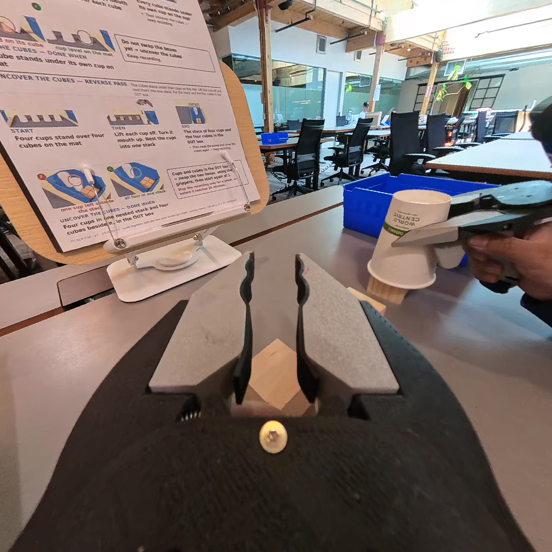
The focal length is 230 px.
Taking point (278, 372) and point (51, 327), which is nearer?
point (278, 372)

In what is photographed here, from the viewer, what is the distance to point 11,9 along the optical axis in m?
0.23

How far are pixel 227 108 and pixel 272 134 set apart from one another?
2.95 metres

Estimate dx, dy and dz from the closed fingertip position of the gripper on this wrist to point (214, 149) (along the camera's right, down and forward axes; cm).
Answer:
(-9.5, -18.1, 20.7)

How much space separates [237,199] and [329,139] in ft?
12.57

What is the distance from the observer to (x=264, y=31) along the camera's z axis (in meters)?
4.68

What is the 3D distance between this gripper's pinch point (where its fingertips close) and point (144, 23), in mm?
377

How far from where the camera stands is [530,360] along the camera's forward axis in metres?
0.26

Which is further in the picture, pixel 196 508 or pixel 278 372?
pixel 278 372

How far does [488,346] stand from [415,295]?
4.08 inches

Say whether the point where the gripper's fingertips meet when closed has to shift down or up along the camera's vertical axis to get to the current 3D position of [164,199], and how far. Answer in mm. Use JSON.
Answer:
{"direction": "up", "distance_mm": 91}

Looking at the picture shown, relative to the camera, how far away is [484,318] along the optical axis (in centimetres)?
31.1

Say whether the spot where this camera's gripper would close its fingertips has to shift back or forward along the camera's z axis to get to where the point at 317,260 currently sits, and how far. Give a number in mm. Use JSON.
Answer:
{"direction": "forward", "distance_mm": 302}

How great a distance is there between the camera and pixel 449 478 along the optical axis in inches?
1.80

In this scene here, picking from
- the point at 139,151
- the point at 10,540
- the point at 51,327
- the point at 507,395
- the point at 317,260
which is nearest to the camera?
the point at 10,540

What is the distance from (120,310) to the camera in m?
0.35

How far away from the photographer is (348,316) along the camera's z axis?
0.09m

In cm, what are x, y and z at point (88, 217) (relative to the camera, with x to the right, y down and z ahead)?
(-21.7, -6.8, 26.9)

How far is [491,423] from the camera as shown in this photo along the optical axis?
0.674ft

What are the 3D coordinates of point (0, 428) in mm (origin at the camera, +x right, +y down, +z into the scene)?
(-255, 142, 214)

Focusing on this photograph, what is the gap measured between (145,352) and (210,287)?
36 mm

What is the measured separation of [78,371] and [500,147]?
3107 millimetres

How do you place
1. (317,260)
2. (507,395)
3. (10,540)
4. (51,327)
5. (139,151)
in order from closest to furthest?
(10,540) < (507,395) < (139,151) < (51,327) < (317,260)

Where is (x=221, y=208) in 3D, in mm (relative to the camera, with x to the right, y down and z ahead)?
(-86, -107, 367)

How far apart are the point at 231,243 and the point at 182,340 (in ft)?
1.55

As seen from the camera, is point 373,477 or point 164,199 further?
point 164,199

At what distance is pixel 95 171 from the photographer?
0.27 meters
